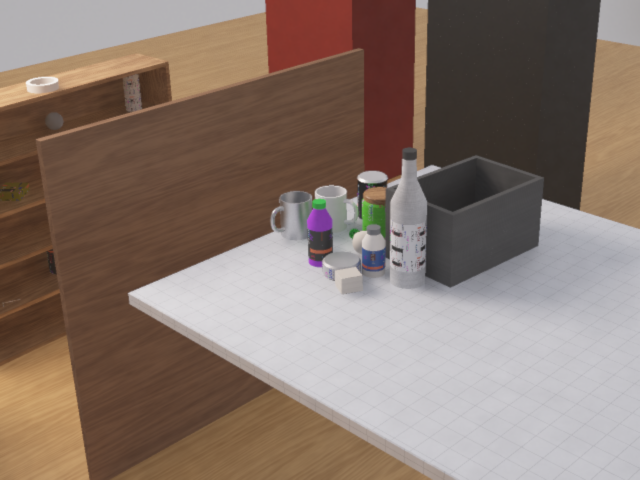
Input: If I'm looking through this camera, how far away is the bottle @ (373, 252) in m?
Output: ~2.09 m
Input: If I'm looking through this camera, how far away is the block @ (348, 280) in m?
Output: ~2.04 m
Input: If I'm looking through this camera, how far away is the mug @ (337, 206) in m?
Output: ~2.31 m
Input: If I'm looking through this camera, how far away is the point at (367, 258) in m?
Output: ~2.10 m
Input: If I'm looking through this camera, how far away is the point at (448, 265) in m?
Output: ~2.05 m
Input: If I'm looking through this camera, how far away is the point at (35, 419) in m?
Output: ~2.83 m
Input: When you look at this photo, can you tell me which of the two, the point at (275, 430) or the point at (361, 216), is positioned farther away from the camera that took it?
Output: The point at (275, 430)
Input: Compute the depth of the point at (64, 341) in camera coordinates. Report lengths in m.
Output: ~3.22 m
